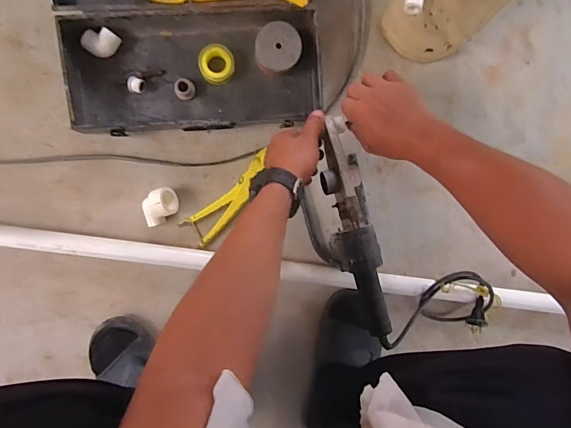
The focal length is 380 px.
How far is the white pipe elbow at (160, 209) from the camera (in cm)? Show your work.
Opposite edges: (143, 213), (179, 200)
Actual size ≈ 6.0 cm
Size in pixels = √((179 − 143)² + (213 − 200)²) = 38 px
Distance from the camera = focal length × actual size / size in pixels = 380 × 6.0 / 38 = 60.0 cm
